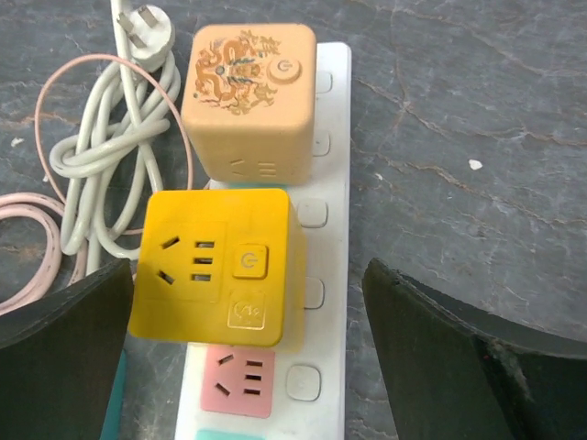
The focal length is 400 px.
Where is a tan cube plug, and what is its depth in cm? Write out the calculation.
Pixel: (249, 93)
Opposite edges: (184, 99), (314, 105)
Size in pixels = sqrt((314 - 184)^2 + (105 - 99)^2) = 130 px
Actual size ≈ 5.5 cm
Depth = focal length * actual size / size in pixels = 400 * 5.5 / 130 = 16.9 cm
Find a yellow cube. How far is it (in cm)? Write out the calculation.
Pixel: (220, 279)
Opposite edges: (214, 343), (228, 190)
Size in pixels = sqrt((228 - 214)^2 + (343 - 190)^2) = 154 px
Actual size ≈ 5.7 cm
Depth = focal length * actual size / size in pixels = 400 * 5.7 / 154 = 14.8 cm
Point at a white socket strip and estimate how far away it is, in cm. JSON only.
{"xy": [306, 417], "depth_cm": 17.7}
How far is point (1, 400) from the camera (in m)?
0.071
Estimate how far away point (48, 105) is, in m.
0.312
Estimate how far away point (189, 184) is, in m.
0.243
